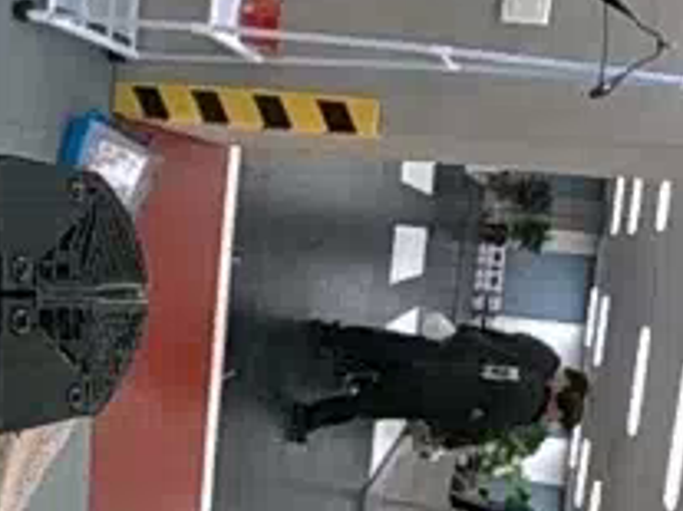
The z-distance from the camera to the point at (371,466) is 664.1 cm.
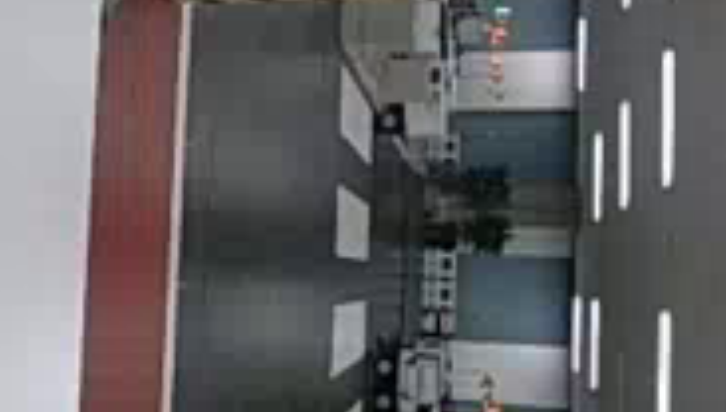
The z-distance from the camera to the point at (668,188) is 859.3 cm.
